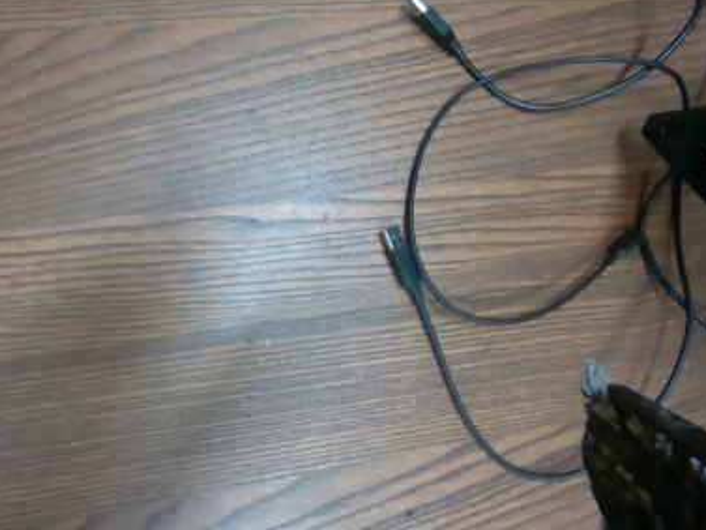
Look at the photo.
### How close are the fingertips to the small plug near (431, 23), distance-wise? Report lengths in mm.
354

